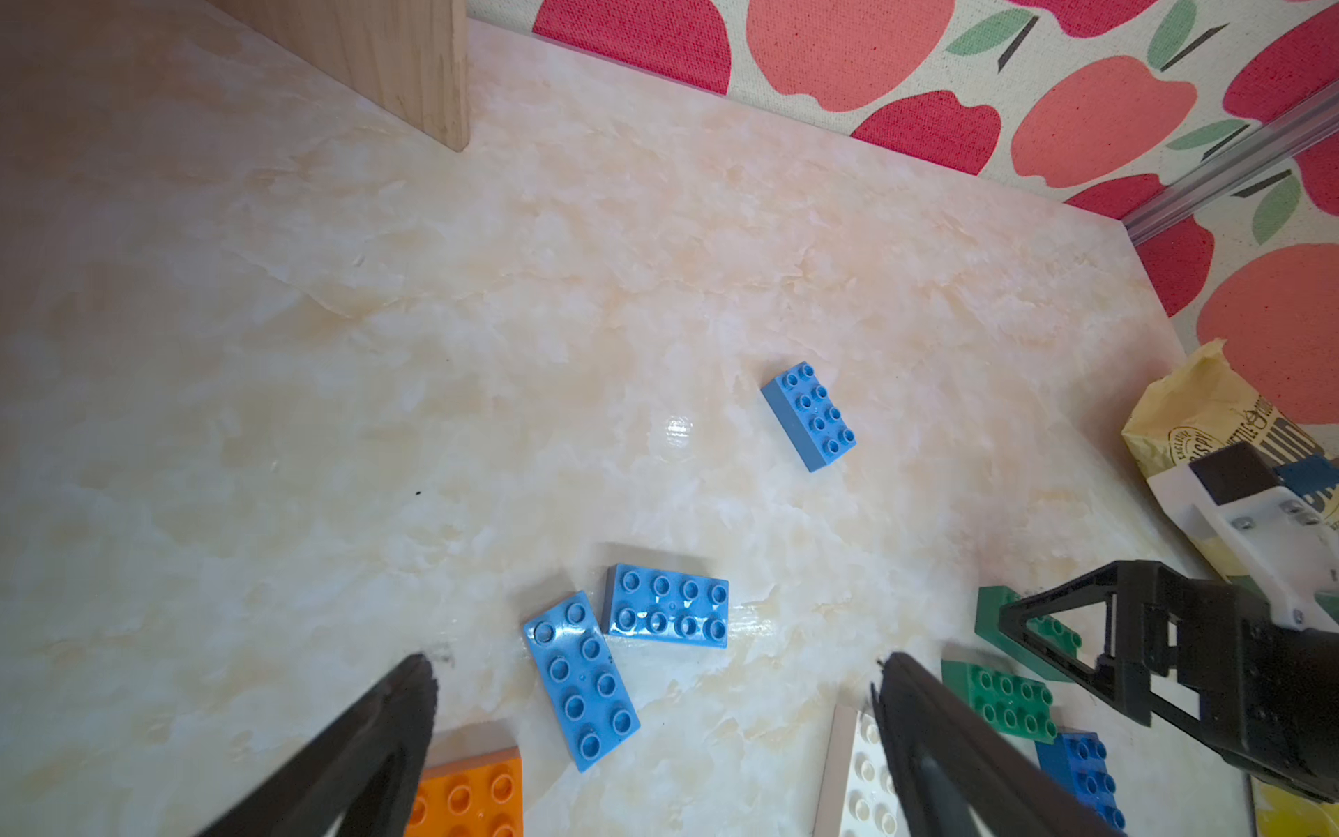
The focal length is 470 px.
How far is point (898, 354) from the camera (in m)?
0.388
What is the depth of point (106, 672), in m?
0.181
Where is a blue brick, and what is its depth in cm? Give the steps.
Location: (583, 684)
Endpoints: (549, 695), (615, 667)
Apparent size = sqrt((615 - 549)^2 + (695 - 667)^2) = 72 px
Actual size ≈ 3.2 cm
Depth = focal length * actual size / apparent size = 470 * 3.2 / 72 = 20.9 cm
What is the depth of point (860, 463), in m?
0.336
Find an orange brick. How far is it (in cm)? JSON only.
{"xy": [467, 803], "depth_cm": 18.8}
